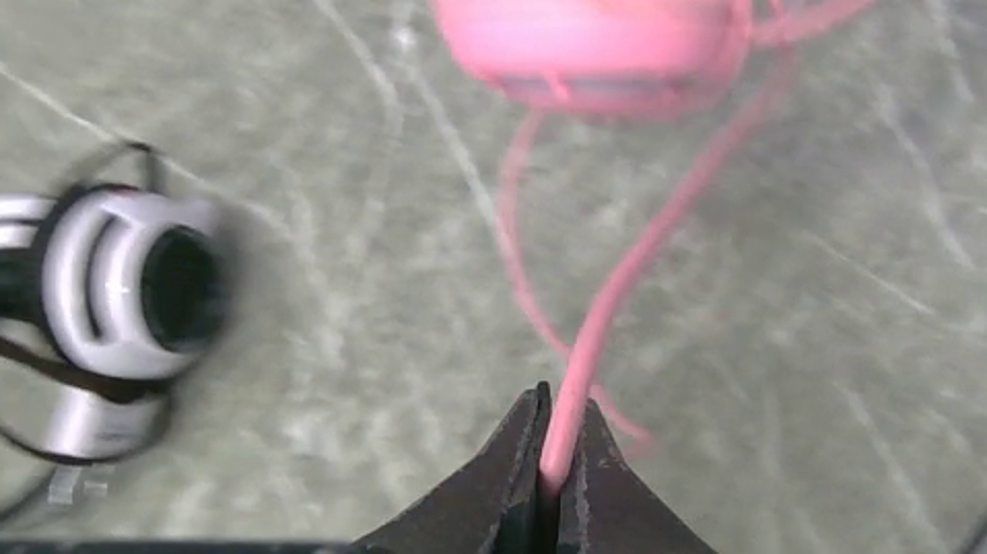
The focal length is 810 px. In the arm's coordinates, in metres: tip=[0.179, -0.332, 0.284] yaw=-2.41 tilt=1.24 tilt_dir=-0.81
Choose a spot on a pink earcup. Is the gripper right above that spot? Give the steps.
Pink earcup: at (573, 27)
Spot straight below the gripper: (635, 543)
Error right in the image ≈ -0.010 m
Error up in the image ≈ 0.147 m
Image right, in the arm's axes = (cos(yaw), sin(yaw)) = (cos(-2.41), sin(-2.41)) = (-0.744, -0.668)
Image up, in the arm's axes = (-sin(yaw), cos(yaw)) = (0.668, -0.744)
Move = error right × image right + error up × image up = -0.010 × (-0.744, -0.668) + 0.147 × (0.668, -0.744) = (0.106, -0.103) m
Goal = tip + move = (0.179, -0.332) + (0.106, -0.103) = (0.285, -0.435) m
Distance to move = √(0.106² + (-0.103)²) = 0.148 m
Lined up (within 0.02 m)? 0.148 ≥ 0.02, so no
